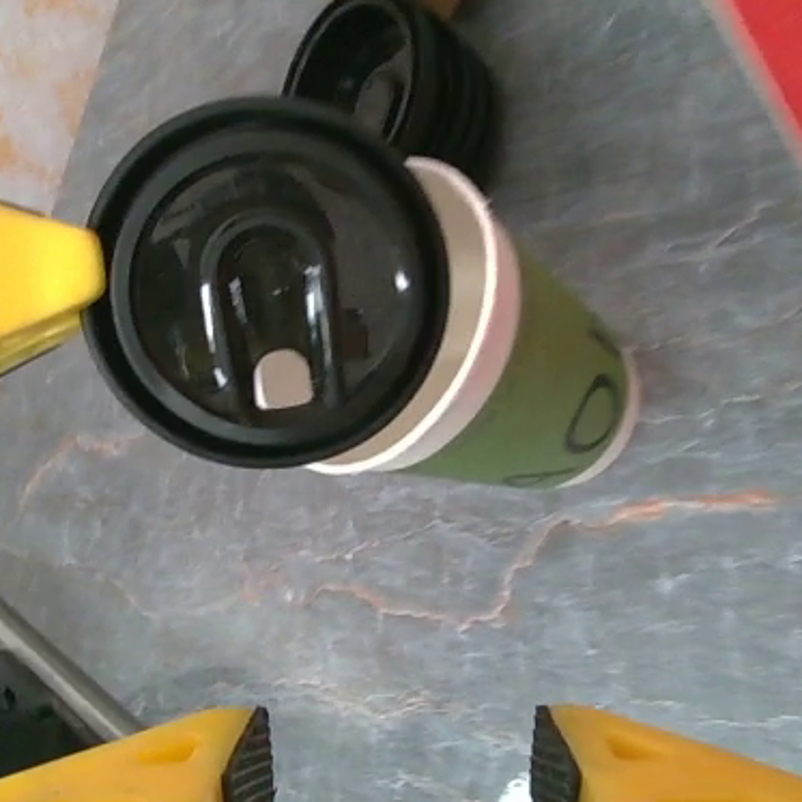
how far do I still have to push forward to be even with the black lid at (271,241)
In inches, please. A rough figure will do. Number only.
5

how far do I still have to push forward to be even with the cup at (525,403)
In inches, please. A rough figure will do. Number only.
5

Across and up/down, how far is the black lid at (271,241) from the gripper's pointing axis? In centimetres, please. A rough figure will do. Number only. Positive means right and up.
-3, 3

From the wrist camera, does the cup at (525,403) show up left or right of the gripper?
right

